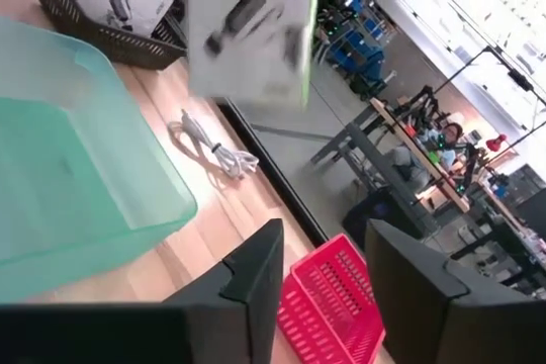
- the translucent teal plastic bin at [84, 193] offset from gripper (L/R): left by 0.18 m
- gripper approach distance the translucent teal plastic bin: 0.15 m
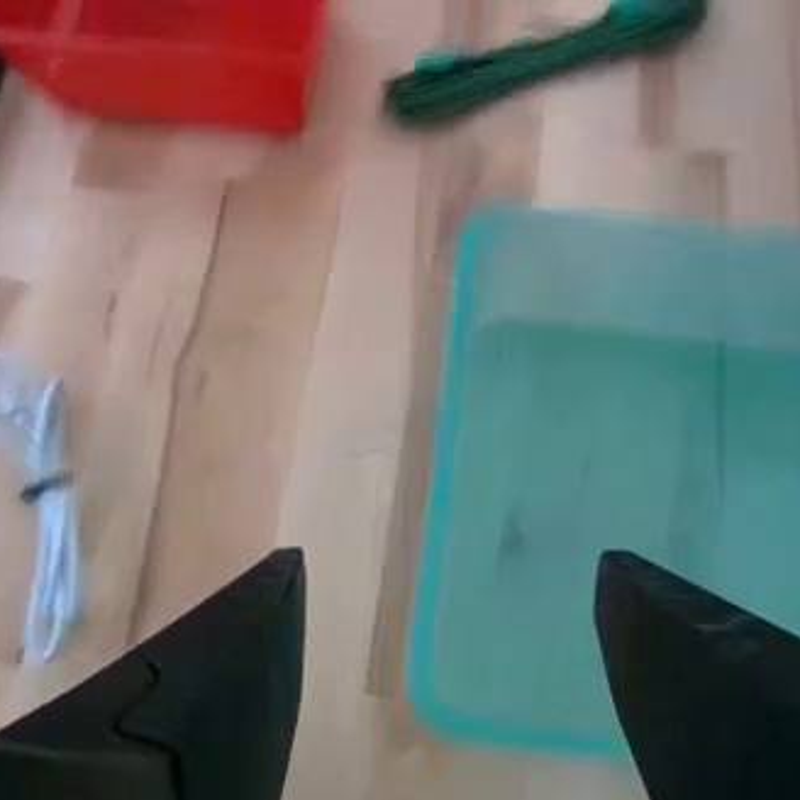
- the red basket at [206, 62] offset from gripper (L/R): left by 0.09 m
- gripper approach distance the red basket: 0.27 m
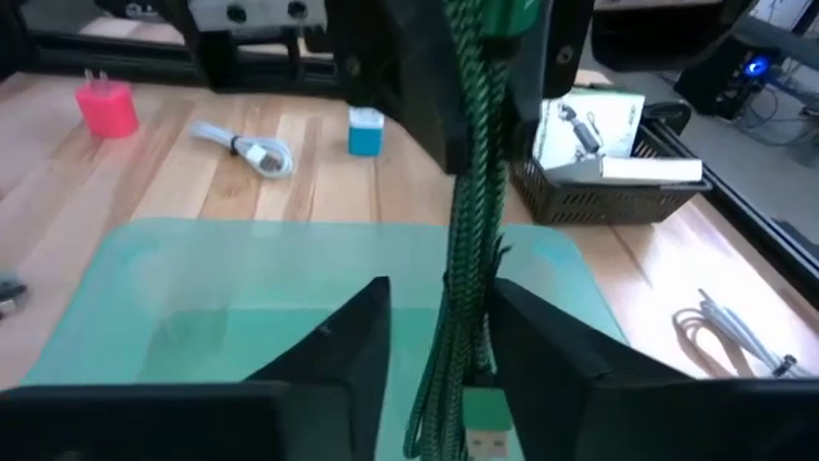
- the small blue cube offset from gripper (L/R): left by 0.05 m
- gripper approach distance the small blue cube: 0.31 m
